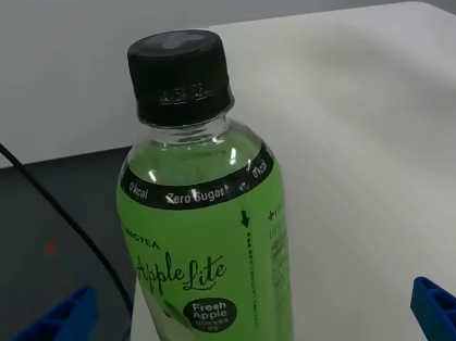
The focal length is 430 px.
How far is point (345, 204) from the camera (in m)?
0.39
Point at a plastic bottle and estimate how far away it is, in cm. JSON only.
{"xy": [201, 216], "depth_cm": 13.3}
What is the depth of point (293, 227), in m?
0.36
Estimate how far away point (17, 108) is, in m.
1.73
